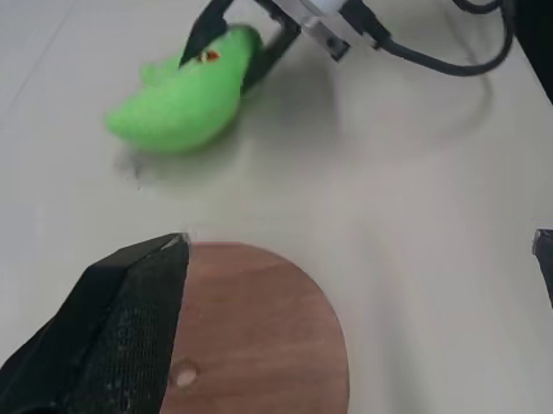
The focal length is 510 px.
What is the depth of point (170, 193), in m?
0.298
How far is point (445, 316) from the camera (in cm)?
22.8
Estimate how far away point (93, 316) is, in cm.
6.5
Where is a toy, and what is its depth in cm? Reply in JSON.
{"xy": [184, 102], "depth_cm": 26.4}
